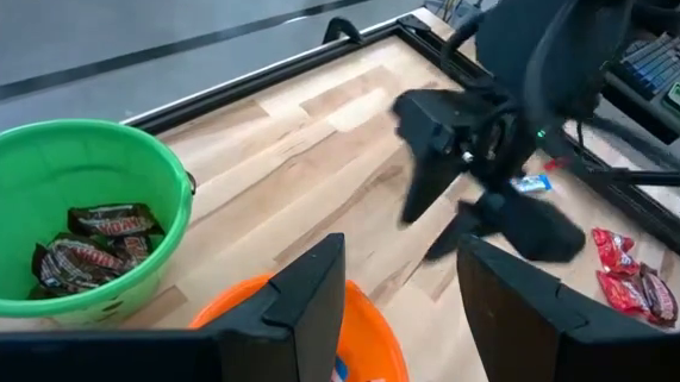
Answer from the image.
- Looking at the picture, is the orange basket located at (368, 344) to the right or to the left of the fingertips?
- Left.
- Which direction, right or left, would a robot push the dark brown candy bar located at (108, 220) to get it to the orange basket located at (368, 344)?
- Right.
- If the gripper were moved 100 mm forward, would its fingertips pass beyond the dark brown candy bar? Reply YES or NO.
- NO.
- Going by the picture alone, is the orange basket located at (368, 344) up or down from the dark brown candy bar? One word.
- Down.
